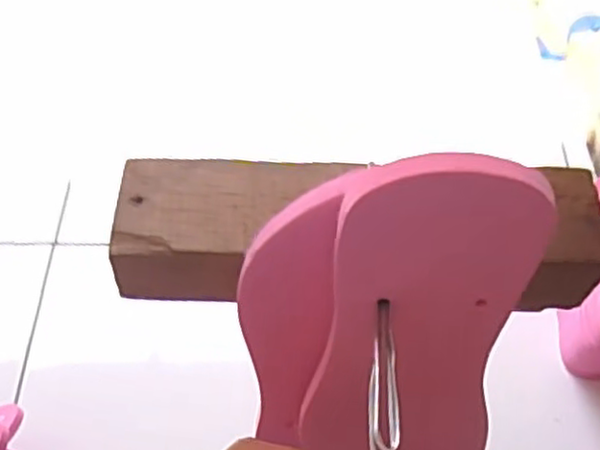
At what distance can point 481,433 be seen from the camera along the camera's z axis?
33.8 centimetres

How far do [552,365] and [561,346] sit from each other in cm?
5.5

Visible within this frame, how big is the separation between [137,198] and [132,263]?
0.03m

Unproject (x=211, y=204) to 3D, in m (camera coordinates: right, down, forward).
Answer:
(-0.039, -0.008, 0.301)

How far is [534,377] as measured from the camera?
82.6cm

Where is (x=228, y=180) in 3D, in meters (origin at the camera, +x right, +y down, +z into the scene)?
(-0.033, -0.019, 0.313)

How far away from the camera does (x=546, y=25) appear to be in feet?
5.01

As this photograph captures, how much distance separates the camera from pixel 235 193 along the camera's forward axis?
0.31m

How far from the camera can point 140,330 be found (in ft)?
3.40

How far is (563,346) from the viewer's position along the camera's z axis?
87.8 centimetres

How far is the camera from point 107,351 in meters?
0.98

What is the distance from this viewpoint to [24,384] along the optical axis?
33.95 inches

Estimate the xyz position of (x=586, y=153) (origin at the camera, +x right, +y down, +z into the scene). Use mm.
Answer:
(436, -103, 1074)

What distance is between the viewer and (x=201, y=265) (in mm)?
293
